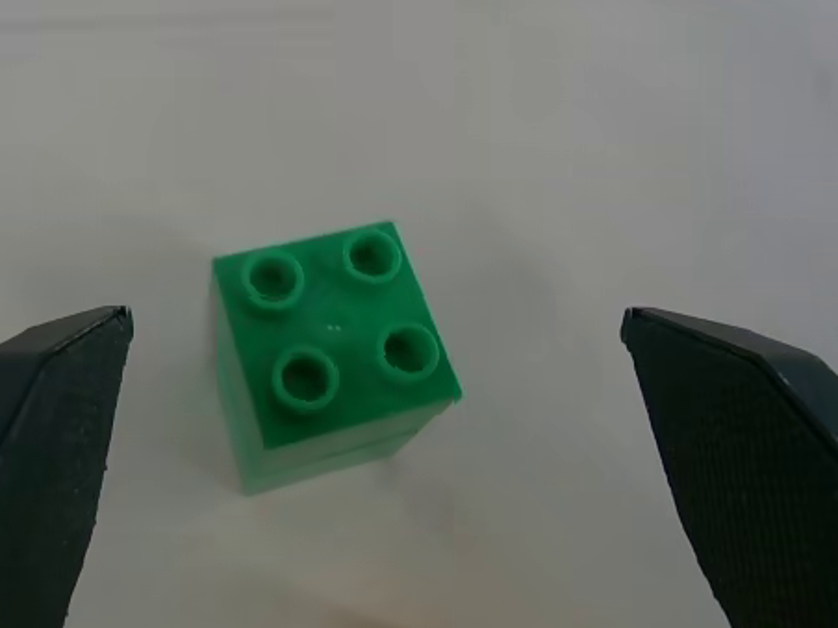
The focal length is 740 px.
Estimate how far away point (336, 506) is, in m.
0.128
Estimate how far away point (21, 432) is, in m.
0.066
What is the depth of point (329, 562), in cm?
12.4
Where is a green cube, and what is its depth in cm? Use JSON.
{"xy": [332, 367], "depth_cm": 10.6}
